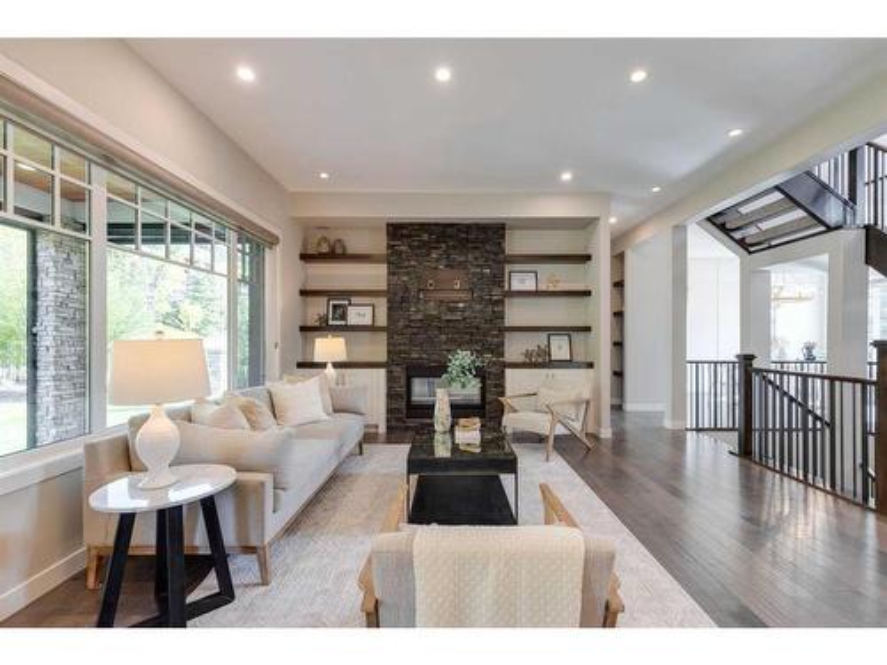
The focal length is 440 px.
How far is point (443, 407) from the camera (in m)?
3.68
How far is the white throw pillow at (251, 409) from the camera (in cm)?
289.3
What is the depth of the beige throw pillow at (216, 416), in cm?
257.4
